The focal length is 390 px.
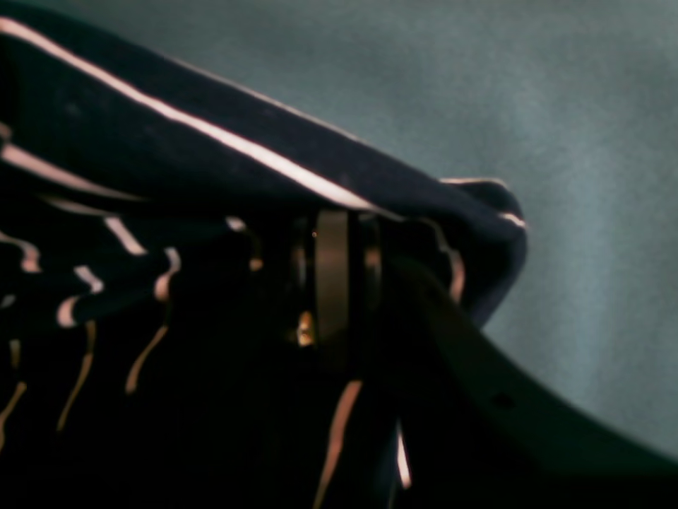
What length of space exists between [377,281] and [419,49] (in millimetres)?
90

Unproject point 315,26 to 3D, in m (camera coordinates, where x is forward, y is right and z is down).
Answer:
(0.132, -0.008, -0.078)

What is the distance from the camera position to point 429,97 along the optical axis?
13.5 centimetres

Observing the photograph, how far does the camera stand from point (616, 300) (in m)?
0.143

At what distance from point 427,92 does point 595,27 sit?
0.065 metres

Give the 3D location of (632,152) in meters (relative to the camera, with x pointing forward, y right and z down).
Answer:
(0.139, 0.108, -0.038)

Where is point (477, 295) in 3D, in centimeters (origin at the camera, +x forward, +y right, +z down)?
(12.4, 4.5, 1.3)

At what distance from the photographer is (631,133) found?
0.456 feet

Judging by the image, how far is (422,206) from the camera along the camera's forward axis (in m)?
0.114

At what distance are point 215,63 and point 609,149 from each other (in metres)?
0.143

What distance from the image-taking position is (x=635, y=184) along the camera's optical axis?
14.0 cm

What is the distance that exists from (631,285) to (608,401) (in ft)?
0.150

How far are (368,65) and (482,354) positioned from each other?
0.108 metres

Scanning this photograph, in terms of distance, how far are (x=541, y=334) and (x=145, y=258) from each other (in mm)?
140

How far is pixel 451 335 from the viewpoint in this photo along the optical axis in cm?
7.1

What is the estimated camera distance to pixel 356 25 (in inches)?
5.23

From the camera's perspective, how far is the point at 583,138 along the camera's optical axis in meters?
0.138

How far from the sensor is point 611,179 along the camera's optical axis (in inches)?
5.51
